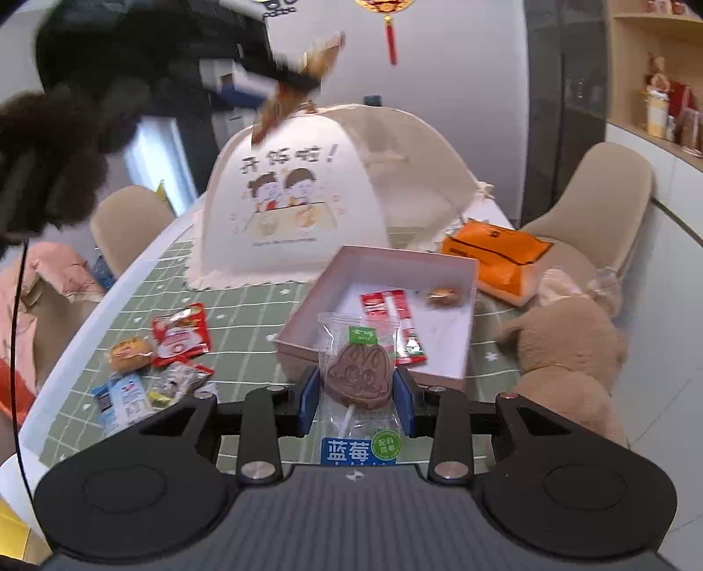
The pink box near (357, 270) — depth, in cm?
47.5 cm
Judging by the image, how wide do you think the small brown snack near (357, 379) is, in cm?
2.7 cm
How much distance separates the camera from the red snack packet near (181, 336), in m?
0.429 m
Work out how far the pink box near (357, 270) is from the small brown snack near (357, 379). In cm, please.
34.7 cm
